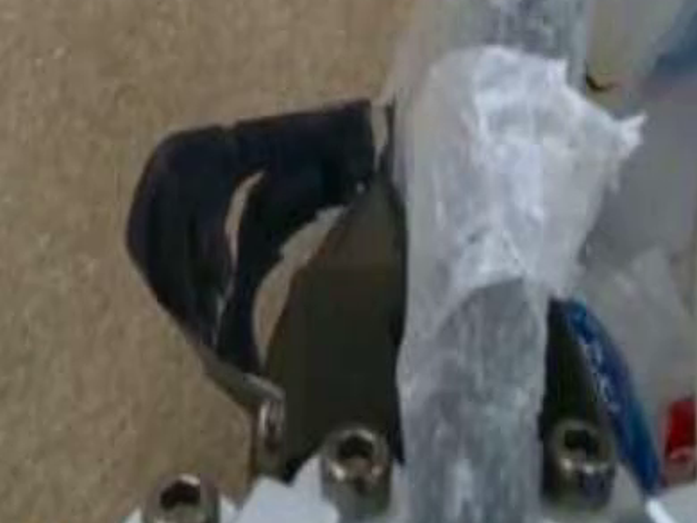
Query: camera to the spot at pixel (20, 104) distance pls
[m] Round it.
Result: 0.37
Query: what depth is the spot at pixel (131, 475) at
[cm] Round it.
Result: 35
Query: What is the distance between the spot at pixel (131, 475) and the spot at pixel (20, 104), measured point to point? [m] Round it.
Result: 0.13
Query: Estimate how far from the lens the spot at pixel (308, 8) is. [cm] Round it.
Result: 43
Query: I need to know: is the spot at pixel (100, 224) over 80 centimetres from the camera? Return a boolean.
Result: false
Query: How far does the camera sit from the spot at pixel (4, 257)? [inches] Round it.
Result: 14
